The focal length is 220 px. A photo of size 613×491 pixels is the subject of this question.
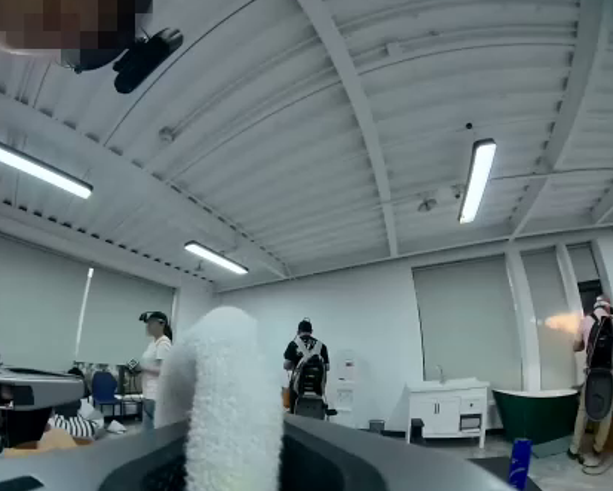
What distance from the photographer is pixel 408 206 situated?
2.955 meters

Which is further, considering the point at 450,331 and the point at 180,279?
the point at 180,279

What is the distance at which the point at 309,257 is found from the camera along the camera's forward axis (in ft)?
13.507

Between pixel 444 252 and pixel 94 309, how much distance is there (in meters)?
6.003

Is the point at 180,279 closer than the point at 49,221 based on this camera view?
No

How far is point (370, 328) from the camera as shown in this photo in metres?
3.548

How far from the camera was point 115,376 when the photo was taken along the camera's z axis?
8.170ft

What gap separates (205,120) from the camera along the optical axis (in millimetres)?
1682

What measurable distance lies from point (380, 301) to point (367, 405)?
1.678 m

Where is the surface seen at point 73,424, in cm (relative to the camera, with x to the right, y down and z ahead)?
(-264.5, 201.1, 113.0)

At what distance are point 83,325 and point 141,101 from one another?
3.553 m

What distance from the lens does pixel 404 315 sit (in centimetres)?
346.8

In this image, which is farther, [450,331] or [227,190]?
[450,331]

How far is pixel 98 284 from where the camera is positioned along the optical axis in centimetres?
279.5

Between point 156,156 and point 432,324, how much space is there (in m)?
4.206

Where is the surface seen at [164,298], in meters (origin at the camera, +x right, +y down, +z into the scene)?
(-2.923, 1.025, 3.914)

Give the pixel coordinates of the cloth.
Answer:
(229, 408)

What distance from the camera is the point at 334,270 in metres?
4.192
